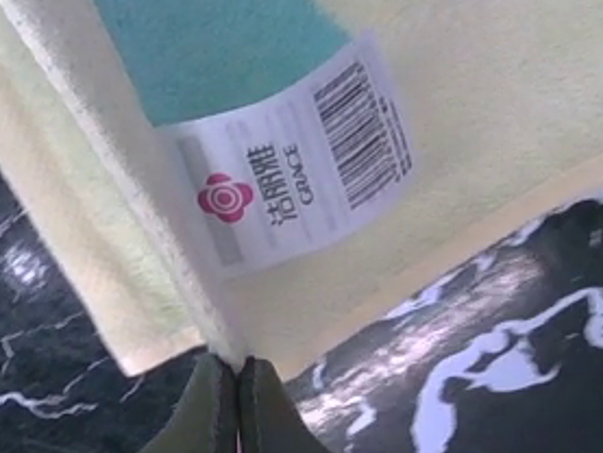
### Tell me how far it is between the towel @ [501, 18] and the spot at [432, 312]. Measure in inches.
3.1 inches.

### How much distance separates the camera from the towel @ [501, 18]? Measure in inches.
7.9 inches.

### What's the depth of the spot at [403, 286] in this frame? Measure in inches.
9.1 inches.

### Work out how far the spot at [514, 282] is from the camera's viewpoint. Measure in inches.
9.2 inches.

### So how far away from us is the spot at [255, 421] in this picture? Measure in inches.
4.3 inches.

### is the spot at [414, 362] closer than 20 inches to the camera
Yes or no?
Yes.

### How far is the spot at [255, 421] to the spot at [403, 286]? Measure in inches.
5.0 inches.

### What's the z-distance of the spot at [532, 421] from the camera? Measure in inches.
9.7 inches.

